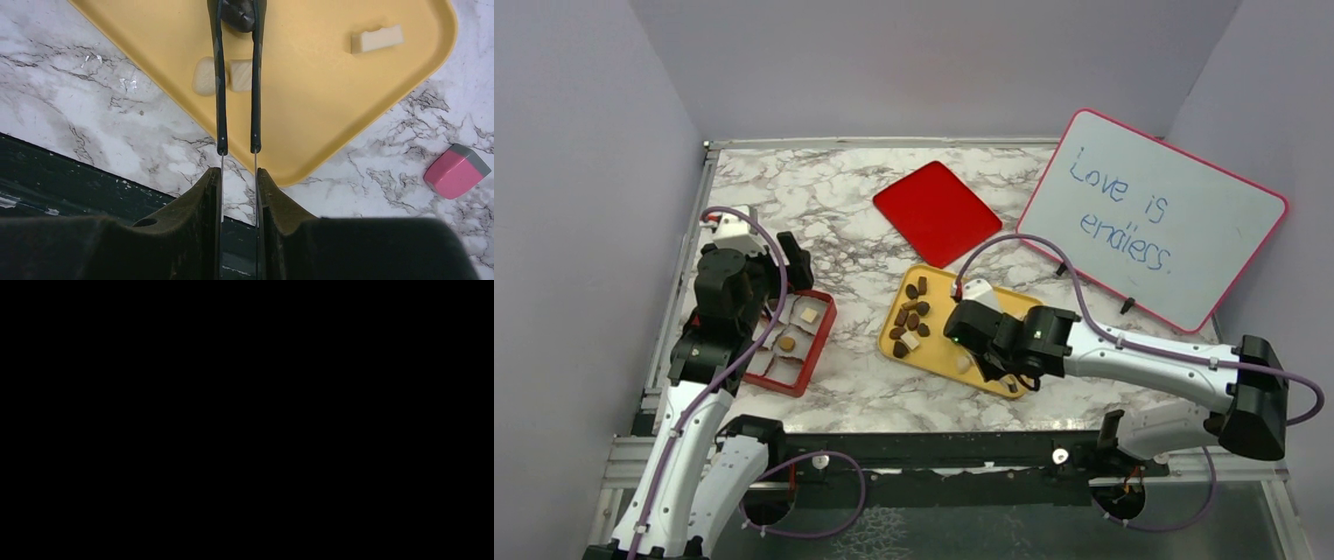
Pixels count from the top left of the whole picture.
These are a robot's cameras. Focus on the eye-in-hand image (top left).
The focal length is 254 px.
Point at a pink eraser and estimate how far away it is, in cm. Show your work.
Position in the image: (456, 170)
Edges: (440, 156), (470, 188)
Size in pixels = √((470 - 440)² + (188 - 156)²) = 44 px
True size ≈ 4.6 cm
Distance from the camera = focal length × true size / size in pixels = 254 × 4.6 / 44 = 26.6 cm
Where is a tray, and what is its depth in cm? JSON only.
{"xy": [326, 87], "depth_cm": 23.3}
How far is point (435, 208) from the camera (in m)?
0.303
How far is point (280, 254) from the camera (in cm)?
4.9
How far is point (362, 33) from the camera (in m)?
0.203
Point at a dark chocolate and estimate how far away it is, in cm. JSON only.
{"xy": [239, 16], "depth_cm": 16.9}
